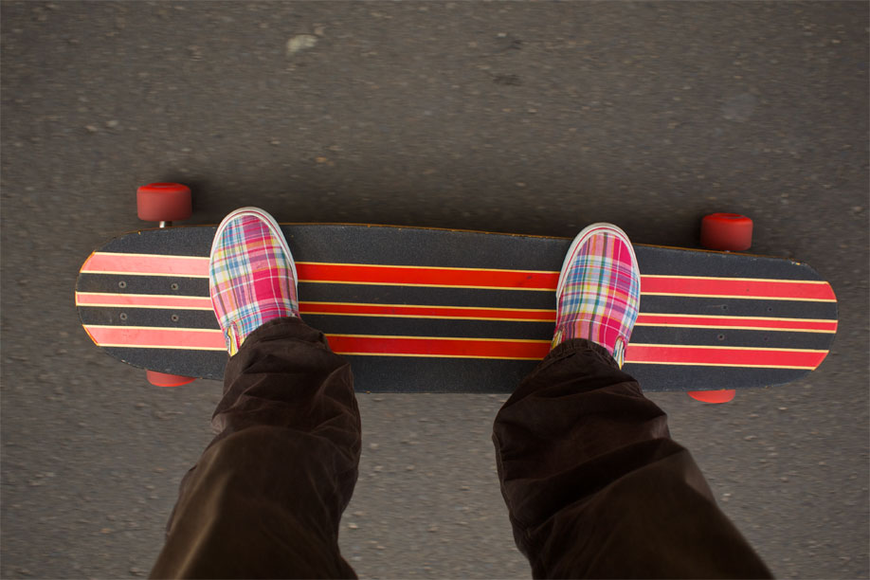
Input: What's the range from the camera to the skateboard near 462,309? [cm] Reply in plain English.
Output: Around 76.6 cm.
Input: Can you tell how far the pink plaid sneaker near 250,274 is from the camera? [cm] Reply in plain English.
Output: 73.4 cm from the camera.
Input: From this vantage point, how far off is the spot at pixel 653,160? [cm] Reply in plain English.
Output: About 79.0 cm from the camera.
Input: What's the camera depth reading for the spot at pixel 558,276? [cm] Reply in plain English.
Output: Approximately 77.1 cm.
